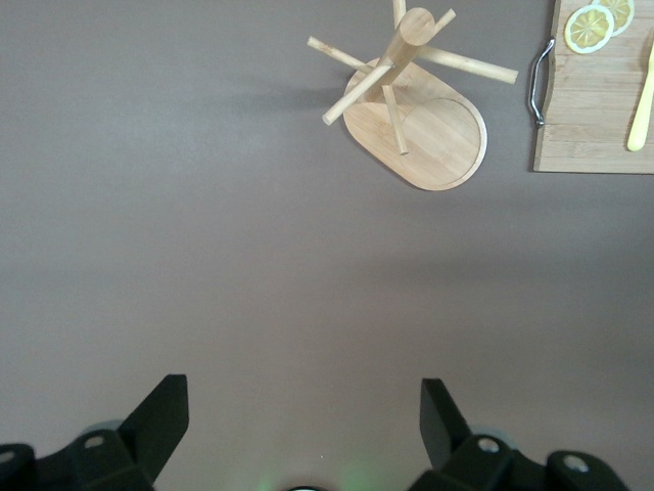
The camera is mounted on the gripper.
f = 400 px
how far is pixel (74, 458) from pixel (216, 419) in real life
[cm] ~62.2 centimeters
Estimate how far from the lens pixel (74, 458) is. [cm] ~10.0 centimeters
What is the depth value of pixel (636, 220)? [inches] ~23.5 inches
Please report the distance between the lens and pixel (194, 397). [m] ~0.653 meters
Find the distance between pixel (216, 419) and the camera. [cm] ~66.3 centimeters
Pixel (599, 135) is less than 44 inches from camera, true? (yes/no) Yes
